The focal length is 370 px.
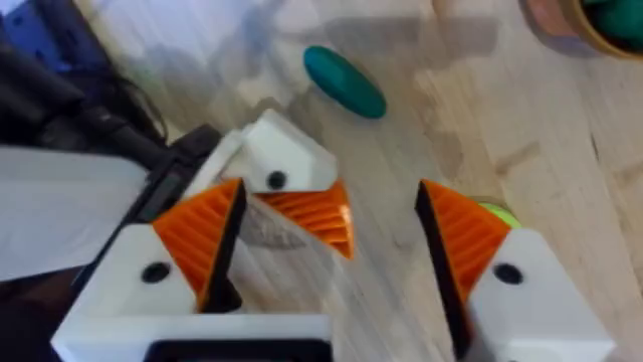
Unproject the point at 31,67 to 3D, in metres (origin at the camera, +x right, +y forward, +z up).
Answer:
(-0.150, 0.186, 0.055)

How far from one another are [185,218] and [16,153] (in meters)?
0.068

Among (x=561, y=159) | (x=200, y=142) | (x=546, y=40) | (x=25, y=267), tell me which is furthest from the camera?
(x=561, y=159)

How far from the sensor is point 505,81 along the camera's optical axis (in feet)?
1.106

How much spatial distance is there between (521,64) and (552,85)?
0.035 metres

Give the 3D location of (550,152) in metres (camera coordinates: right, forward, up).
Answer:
(0.217, 0.355, 0.023)

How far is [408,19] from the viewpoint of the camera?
0.326 metres

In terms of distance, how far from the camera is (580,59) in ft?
1.071

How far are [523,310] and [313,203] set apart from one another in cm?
12.6

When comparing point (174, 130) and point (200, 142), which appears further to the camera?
point (174, 130)

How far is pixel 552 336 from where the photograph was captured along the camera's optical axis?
3.63 inches

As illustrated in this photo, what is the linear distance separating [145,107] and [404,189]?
277 mm

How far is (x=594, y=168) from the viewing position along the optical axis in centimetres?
35.7

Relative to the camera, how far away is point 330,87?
322 millimetres

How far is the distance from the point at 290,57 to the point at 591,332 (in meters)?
0.309

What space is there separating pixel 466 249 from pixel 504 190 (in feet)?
0.911

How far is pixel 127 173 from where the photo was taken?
176 millimetres

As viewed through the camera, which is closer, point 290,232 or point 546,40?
point 546,40

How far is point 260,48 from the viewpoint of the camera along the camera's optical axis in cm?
34.4

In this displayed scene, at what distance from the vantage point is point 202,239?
13.4cm

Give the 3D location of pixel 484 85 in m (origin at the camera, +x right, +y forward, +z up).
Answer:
(0.147, 0.339, 0.083)

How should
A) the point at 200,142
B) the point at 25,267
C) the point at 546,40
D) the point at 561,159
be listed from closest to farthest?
1. the point at 25,267
2. the point at 200,142
3. the point at 546,40
4. the point at 561,159

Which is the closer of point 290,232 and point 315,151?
point 315,151
